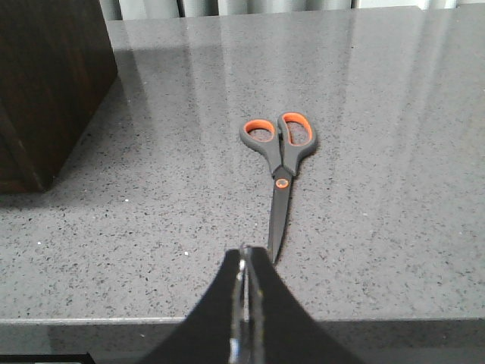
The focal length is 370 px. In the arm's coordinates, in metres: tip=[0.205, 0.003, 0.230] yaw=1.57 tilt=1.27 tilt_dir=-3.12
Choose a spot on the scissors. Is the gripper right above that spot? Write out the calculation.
Scissors: pixel (283, 155)
Spot straight below the gripper: below the image
Error right in the image ≈ 0.032 m
Error up in the image ≈ 0.215 m
Image right, in the arm's axes = (cos(yaw), sin(yaw)) = (cos(1.57), sin(1.57)) = (0.001, 1.000)
Image up, in the arm's axes = (-sin(yaw), cos(yaw)) = (-1.000, 0.001)
Move = error right · image right + error up · image up = 0.032 · (0.001, 1.000) + 0.215 · (-1.000, 0.001) = (-0.215, 0.032) m
Goal = tip + move = (0.205, 0.003) + (-0.215, 0.032) = (-0.010, 0.035) m
Length of the move = √((-0.215)² + 0.032²) = 0.217 m
Lined up (within 0.02 m)? 0.217 ≥ 0.02, so no
